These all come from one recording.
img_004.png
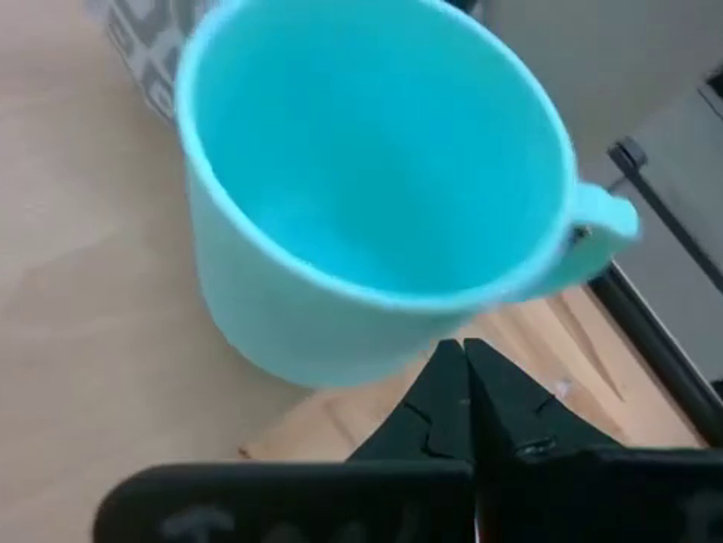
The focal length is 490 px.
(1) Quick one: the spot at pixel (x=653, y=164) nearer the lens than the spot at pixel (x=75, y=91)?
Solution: Nope.
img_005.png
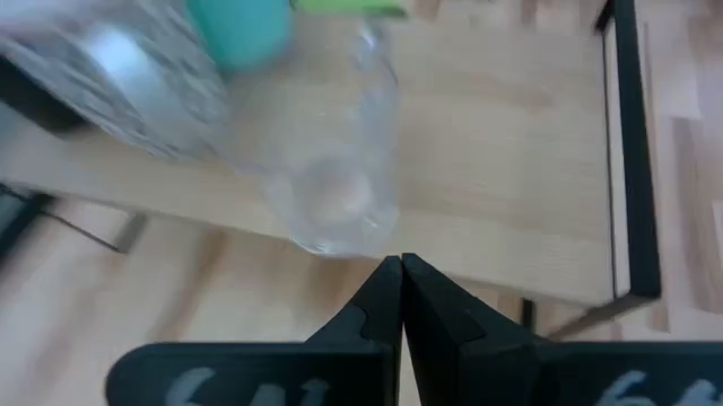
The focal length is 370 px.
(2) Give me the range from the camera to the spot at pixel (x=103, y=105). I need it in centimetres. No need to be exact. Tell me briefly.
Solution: 18 cm or so.
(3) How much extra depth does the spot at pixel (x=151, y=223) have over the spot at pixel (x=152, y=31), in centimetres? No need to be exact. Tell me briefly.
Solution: Depth difference is 23 cm.
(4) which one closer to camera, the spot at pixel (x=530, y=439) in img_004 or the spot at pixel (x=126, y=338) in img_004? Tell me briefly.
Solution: The spot at pixel (x=530, y=439) in img_004, I think.
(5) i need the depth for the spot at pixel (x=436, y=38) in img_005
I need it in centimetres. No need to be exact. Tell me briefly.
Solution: It's 27 cm away.
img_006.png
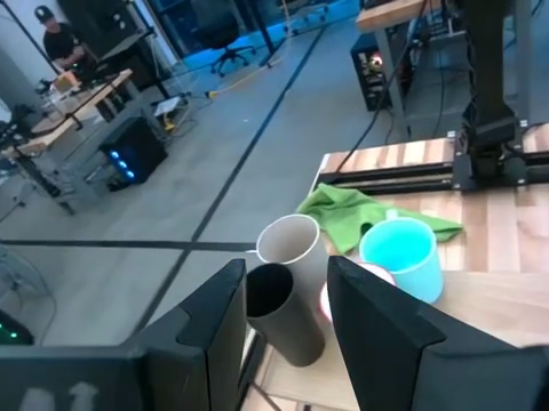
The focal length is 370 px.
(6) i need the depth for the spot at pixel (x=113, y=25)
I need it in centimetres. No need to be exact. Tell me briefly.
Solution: The camera is 430 cm from the spot at pixel (x=113, y=25).
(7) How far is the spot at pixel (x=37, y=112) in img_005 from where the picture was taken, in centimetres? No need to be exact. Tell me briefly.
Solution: I'd estimate 24 cm.
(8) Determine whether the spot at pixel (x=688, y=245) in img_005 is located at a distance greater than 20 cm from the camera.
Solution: Yep.
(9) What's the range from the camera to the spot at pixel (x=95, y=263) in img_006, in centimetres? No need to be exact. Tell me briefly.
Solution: Estimated at 284 cm.
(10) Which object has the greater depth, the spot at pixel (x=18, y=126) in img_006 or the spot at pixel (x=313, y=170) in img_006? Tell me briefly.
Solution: The spot at pixel (x=18, y=126) in img_006 is farther.
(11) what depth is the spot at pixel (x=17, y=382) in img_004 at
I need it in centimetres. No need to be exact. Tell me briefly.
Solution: Maybe 15 cm.
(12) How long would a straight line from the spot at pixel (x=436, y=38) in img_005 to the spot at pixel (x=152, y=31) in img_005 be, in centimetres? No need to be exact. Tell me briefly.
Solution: Around 19 cm.
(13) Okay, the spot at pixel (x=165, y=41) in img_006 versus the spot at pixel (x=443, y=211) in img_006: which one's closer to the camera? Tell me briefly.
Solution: The spot at pixel (x=443, y=211) in img_006 is closest.
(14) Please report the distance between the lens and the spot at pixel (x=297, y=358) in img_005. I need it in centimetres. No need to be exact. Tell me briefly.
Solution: About 4 cm.
